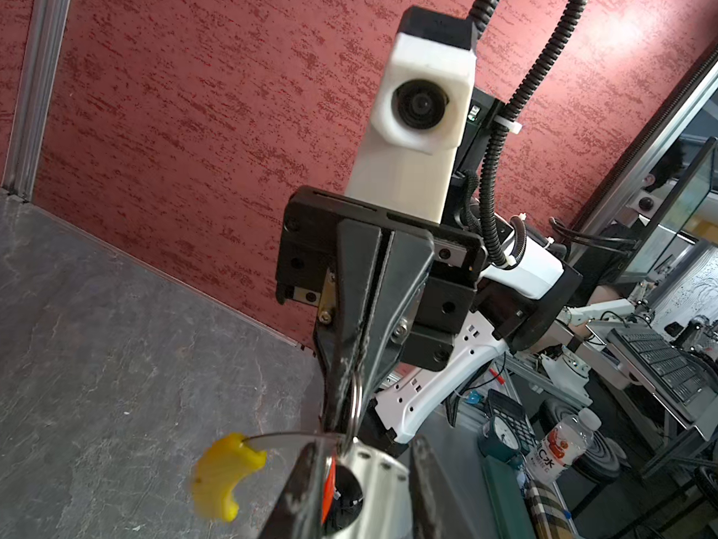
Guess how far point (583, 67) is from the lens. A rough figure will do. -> 623 millimeters
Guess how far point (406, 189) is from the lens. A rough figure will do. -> 178 millimeters
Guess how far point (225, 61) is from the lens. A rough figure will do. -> 653 millimeters
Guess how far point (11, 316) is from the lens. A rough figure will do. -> 537 millimeters
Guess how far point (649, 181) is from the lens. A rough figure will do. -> 673 millimeters
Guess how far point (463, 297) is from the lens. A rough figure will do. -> 191 millimeters
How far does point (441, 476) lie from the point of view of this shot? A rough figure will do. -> 82 millimeters
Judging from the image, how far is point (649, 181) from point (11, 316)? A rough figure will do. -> 1060 millimeters
